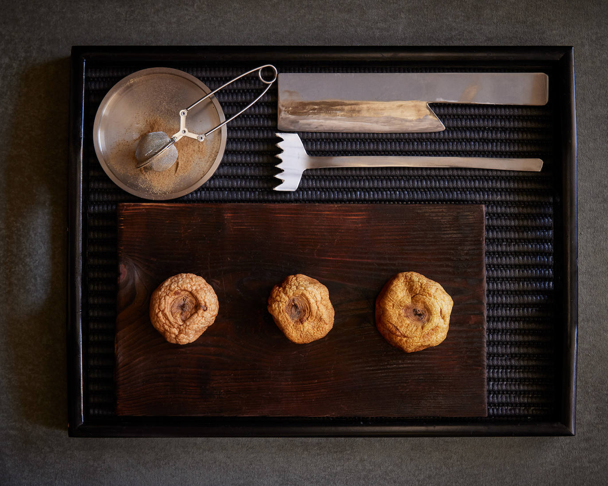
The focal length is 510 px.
The distance from the camera to point (148, 346) is 0.430 m.
Measured from the camera, the metal round dish at pixel (157, 115) is 0.441 m away.
The metal cleaver knife at pixel (394, 98) lies at roughly 0.441 m from the camera.
